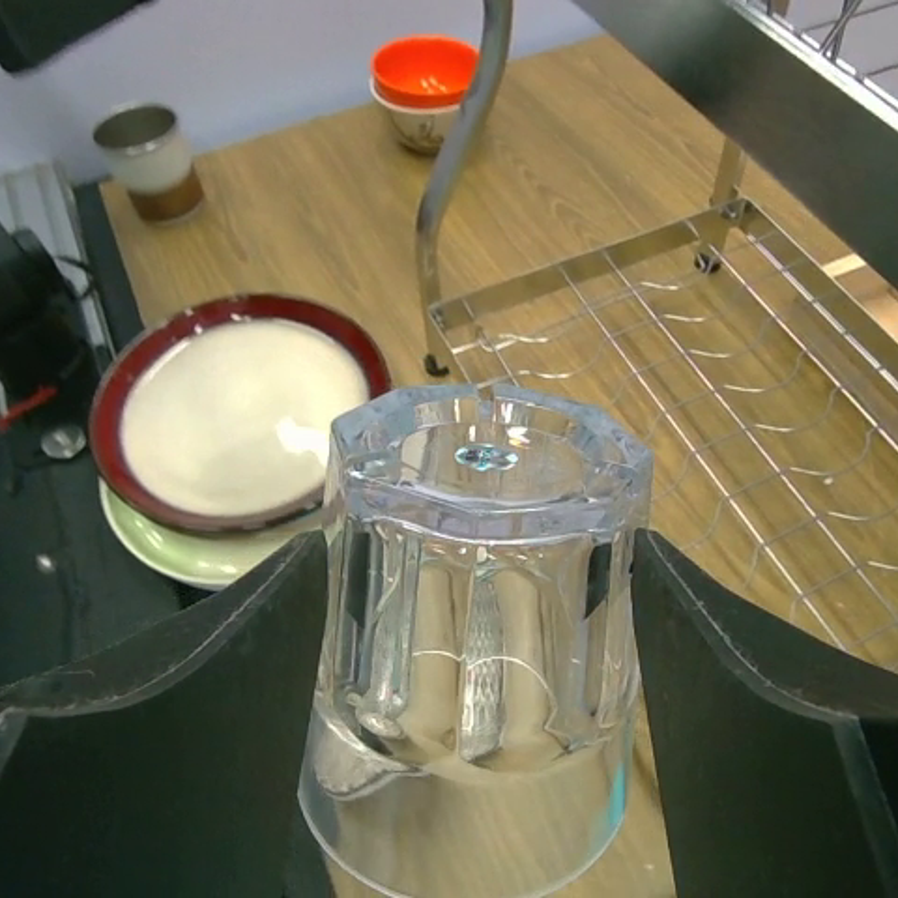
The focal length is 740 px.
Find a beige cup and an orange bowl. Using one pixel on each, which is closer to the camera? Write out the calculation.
Beige cup: at (141, 141), depth ≈ 67.1 cm
Orange bowl: at (423, 70), depth ≈ 74.2 cm
Comparison: 67.1 < 74.2
Closer: beige cup
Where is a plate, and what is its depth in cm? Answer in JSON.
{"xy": [216, 410], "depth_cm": 51.6}
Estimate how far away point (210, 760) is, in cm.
8.8
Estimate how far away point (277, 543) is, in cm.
47.3
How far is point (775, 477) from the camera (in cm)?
53.2
